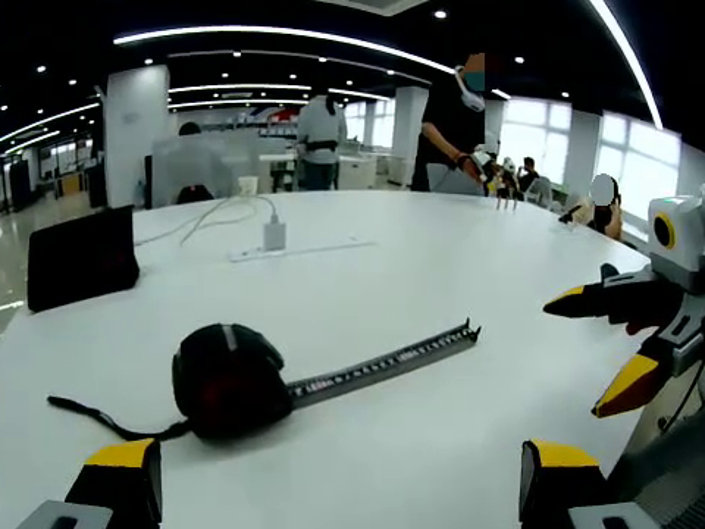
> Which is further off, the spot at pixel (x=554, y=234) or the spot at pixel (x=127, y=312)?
spot at pixel (x=554, y=234)
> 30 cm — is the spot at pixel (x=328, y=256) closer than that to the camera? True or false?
False
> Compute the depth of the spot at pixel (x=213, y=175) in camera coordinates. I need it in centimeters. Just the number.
111.4
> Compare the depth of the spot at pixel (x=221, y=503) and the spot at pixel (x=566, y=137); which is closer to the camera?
spot at pixel (x=221, y=503)
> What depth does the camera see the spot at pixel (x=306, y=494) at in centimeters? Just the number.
17.6
